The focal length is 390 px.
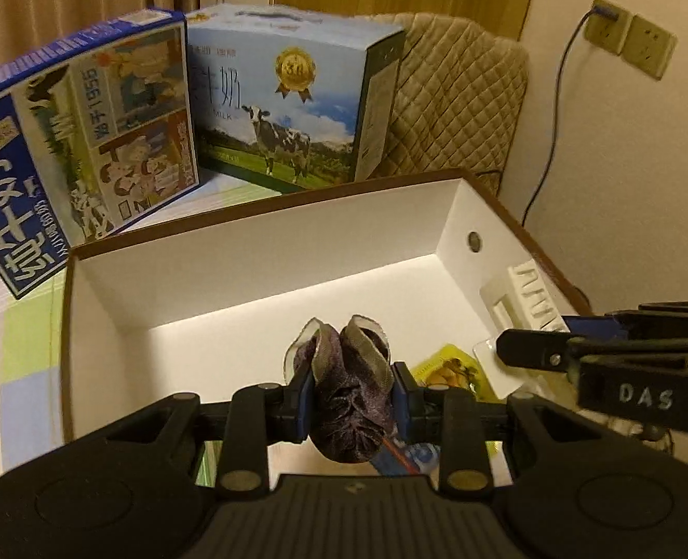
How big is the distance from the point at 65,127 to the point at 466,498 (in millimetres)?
398

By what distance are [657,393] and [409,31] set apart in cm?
55.8

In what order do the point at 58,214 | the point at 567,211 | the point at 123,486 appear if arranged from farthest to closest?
the point at 567,211
the point at 58,214
the point at 123,486

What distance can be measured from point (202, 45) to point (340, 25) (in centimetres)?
15.4

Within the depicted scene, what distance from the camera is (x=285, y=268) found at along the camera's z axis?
0.340 m

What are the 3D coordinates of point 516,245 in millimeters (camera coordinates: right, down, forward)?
(142, -27, 295)

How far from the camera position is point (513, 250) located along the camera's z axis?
0.302 m

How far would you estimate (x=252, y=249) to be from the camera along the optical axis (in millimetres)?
306

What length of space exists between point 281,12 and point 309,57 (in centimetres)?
11.6

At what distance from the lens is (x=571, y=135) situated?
1.993 ft

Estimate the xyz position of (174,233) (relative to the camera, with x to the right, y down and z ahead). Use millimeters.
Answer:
(-123, -33, 261)

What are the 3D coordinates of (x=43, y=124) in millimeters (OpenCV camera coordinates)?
(-274, -138, 251)

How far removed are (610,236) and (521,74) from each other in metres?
0.354

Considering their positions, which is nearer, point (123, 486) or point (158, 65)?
point (123, 486)

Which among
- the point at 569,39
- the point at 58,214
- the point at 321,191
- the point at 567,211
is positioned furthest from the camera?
the point at 567,211

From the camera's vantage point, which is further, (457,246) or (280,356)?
(457,246)

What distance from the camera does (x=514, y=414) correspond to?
0.279 ft

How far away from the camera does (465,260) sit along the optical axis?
1.217 ft

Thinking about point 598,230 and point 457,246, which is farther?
point 598,230

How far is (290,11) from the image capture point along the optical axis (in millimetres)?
371

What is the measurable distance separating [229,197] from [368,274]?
20.3 cm

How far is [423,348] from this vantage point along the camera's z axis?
1.127 feet

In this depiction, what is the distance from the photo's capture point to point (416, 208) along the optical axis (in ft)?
1.141
